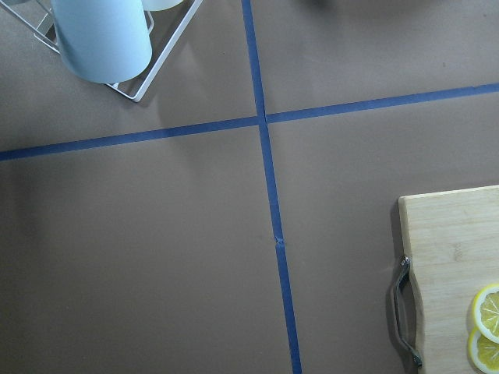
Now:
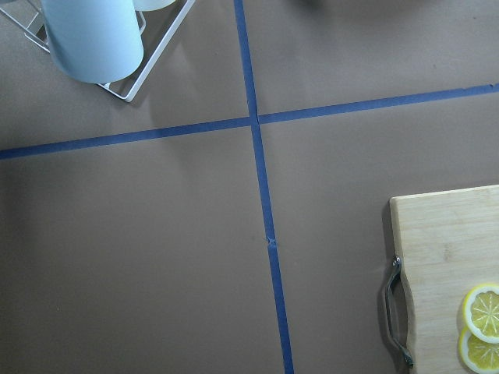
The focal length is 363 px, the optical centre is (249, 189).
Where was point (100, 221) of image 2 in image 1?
[109, 220]
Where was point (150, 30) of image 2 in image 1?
[158, 30]
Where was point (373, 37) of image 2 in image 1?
[382, 35]
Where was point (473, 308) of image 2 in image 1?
[483, 308]
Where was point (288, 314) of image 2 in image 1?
[296, 313]
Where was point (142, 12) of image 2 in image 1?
[150, 12]
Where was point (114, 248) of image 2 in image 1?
[122, 248]
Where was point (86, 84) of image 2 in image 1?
[95, 84]
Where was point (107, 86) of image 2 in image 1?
[115, 86]
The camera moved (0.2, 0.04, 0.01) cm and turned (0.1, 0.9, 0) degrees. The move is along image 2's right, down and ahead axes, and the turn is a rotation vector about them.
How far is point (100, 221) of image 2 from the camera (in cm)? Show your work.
In image 1: (109, 220)
Lens distortion: small
Corrected for the turn = (109, 220) rotated by (-0.1, -0.9, 0) degrees = (102, 221)
Disparity in x = 102 - 100 = 2 px, too small to triangulate
Estimated depth ~ 39.6 cm
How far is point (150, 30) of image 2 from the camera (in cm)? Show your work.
In image 1: (158, 30)
Lens distortion: small
Corrected for the turn = (158, 30) rotated by (-0.1, -0.9, 0) degrees = (152, 30)
Disparity in x = 152 - 150 = 2 px, too small to triangulate
Estimated depth ~ 40.1 cm
